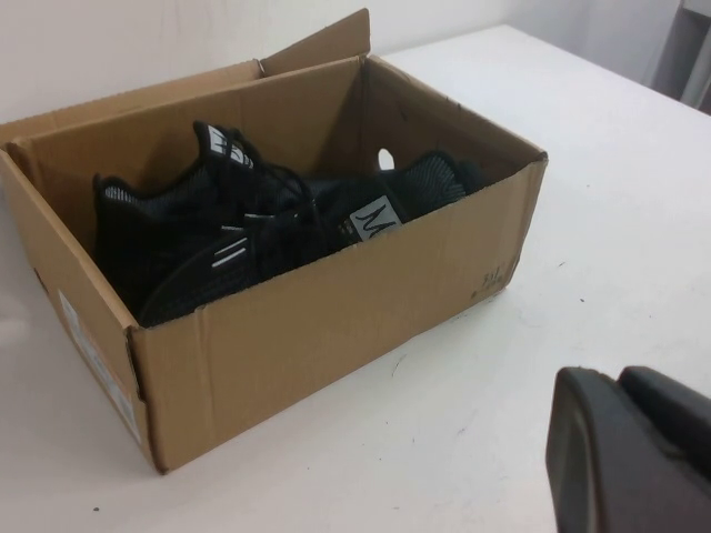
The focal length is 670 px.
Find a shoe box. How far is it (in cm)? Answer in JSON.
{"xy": [189, 382], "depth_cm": 36.9}
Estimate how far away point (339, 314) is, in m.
0.423
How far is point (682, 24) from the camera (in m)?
1.222
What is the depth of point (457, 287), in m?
0.504
